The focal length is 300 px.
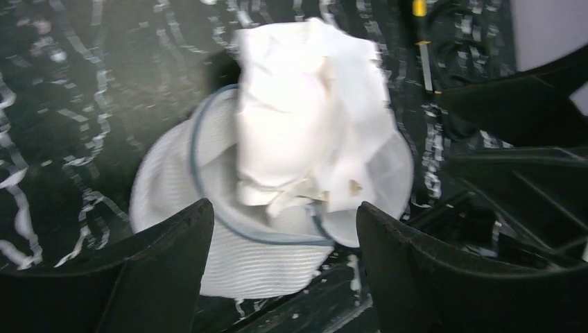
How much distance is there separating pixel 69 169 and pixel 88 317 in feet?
0.727

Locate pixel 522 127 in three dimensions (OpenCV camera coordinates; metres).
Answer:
(0.188, -0.034, 0.238)

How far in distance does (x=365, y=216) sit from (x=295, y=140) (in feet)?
0.418

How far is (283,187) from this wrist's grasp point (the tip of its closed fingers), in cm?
12.2

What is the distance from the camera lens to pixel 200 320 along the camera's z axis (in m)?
0.294

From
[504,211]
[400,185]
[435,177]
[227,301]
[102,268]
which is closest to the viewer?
[102,268]

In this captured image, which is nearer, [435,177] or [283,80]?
[283,80]

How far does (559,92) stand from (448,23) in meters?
0.268

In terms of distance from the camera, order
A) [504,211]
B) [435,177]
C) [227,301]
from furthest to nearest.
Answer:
[435,177], [227,301], [504,211]

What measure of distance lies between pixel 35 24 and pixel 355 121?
0.286 meters

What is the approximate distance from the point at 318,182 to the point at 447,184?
0.911 ft

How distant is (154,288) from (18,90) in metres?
0.225

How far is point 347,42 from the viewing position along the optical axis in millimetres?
348

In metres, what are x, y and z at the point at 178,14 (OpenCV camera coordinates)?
(-0.097, -0.137, 0.262)

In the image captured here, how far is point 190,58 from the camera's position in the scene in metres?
0.269

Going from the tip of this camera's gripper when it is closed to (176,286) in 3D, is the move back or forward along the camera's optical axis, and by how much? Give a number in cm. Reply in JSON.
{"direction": "back", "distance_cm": 4.9}

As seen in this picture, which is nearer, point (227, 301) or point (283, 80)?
point (283, 80)

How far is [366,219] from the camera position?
0.131m

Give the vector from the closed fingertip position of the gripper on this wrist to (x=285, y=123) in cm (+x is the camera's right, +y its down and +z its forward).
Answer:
(0.0, -5.4, 9.3)

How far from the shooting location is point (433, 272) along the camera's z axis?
0.071 meters

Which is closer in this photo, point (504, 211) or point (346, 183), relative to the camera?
point (504, 211)

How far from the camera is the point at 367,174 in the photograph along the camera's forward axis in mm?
340

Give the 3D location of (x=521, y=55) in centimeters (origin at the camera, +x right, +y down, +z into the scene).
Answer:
(41.9, -20.6, 53.3)

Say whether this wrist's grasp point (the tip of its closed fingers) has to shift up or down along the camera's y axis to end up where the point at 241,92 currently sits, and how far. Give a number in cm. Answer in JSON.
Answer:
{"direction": "up", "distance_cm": 7.8}

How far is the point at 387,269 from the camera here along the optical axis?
0.103 m

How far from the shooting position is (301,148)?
25.4 cm

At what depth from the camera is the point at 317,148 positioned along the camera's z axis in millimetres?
264
